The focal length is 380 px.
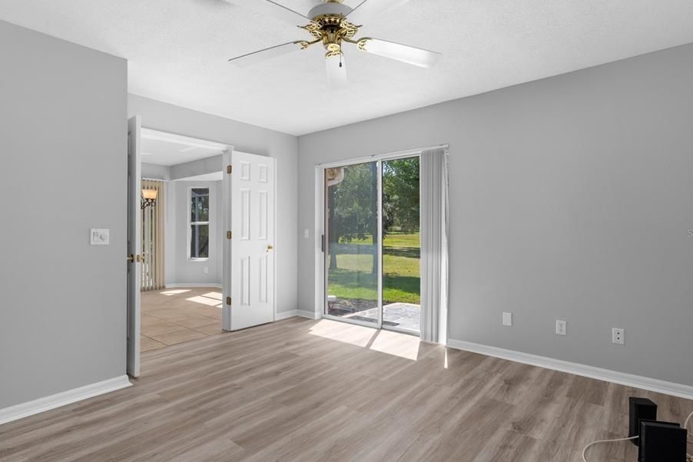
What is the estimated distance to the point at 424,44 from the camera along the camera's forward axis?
293 centimetres

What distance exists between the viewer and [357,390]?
3.02 metres

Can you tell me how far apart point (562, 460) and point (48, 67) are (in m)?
4.19

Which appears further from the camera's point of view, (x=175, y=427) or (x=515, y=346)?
(x=515, y=346)

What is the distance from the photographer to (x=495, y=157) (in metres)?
3.90

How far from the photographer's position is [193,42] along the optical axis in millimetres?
2847

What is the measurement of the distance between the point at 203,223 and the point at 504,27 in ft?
25.3

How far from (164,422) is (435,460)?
5.67 feet

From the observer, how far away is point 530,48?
3.00 metres

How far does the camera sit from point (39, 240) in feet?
8.78

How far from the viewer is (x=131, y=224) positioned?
129 inches

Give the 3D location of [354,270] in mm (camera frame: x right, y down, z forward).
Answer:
(107, 550, 5267)

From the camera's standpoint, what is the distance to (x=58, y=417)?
100 inches

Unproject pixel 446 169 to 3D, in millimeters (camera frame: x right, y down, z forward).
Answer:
(1093, -671, 4225)

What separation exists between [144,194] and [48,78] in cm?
588

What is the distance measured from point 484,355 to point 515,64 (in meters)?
2.72

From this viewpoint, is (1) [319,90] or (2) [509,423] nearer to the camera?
(2) [509,423]

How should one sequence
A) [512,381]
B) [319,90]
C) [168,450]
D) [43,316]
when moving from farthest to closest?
[319,90] → [512,381] → [43,316] → [168,450]

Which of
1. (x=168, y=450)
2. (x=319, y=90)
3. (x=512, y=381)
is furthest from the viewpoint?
(x=319, y=90)

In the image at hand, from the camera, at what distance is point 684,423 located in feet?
8.28

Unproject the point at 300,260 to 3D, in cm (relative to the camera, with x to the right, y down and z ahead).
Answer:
(-68, 44, 566)

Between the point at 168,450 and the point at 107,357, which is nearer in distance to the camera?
the point at 168,450

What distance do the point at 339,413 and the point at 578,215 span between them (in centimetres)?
263
